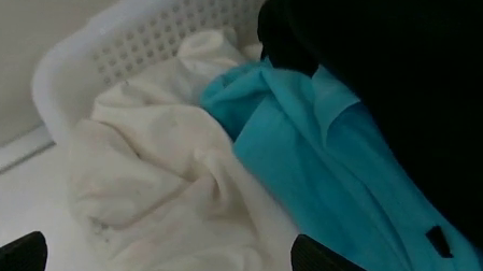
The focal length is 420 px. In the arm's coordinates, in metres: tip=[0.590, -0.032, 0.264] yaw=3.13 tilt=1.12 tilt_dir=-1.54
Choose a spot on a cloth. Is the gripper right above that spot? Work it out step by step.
Cloth: at (189, 237)
Spot straight below the gripper: (193, 267)
Offset right in the image ≈ -0.002 m
Offset up in the image ≈ 0.019 m
Image right, in the arm's axes = (cos(yaw), sin(yaw)) = (cos(3.13), sin(3.13)) = (-1.000, 0.012)
Image up, in the arm's axes = (-sin(yaw), cos(yaw)) = (-0.012, -1.000)
Move = offset right × image right + offset up × image up = -0.002 × (-1.000, 0.012) + 0.019 × (-0.012, -1.000) = (0.002, -0.019) m
Goal = tip + move = (0.590, -0.032) + (0.002, -0.019) = (0.592, -0.051) m
Length of the move = √(0.002² + (-0.019)²) = 0.019 m
Lined up (within 0.02 m)? 0.019 < 0.02, so yes
